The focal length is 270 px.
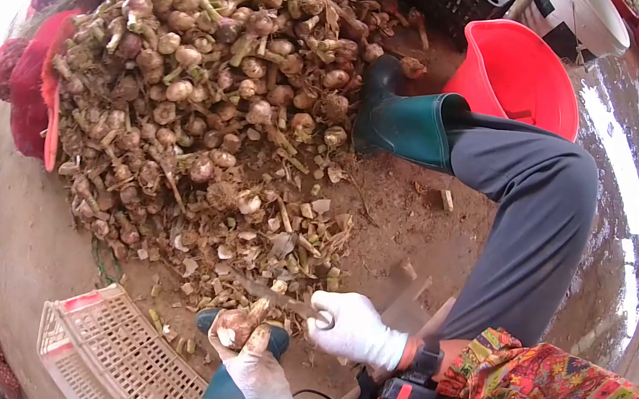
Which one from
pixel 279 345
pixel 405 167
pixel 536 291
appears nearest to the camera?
pixel 536 291

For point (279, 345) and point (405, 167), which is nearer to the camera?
point (279, 345)

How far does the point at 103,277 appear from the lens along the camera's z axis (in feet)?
2.158

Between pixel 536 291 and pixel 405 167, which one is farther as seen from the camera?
pixel 405 167

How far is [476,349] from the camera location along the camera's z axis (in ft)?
0.785

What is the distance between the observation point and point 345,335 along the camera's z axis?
0.289 m

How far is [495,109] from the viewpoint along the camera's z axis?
331mm

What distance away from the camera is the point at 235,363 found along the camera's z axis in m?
0.269

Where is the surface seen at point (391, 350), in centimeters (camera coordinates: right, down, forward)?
(9.0, 18.4, 28.1)

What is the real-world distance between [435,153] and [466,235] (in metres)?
0.315

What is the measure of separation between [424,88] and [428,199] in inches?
11.33

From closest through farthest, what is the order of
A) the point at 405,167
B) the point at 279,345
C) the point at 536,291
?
the point at 536,291 → the point at 279,345 → the point at 405,167

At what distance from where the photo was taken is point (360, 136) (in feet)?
1.750

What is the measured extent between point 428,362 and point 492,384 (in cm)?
9.6

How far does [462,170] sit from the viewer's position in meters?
0.345

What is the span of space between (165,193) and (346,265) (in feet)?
1.544

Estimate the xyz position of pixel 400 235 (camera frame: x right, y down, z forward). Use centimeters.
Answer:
(18.5, 8.1, 58.3)

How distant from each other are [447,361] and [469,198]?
1.436ft

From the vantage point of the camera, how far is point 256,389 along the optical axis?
250 millimetres

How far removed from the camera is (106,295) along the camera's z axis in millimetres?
571

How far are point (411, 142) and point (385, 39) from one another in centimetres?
36.7

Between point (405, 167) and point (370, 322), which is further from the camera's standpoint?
point (405, 167)

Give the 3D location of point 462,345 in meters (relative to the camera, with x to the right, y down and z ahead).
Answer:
(0.182, 0.184, 0.266)
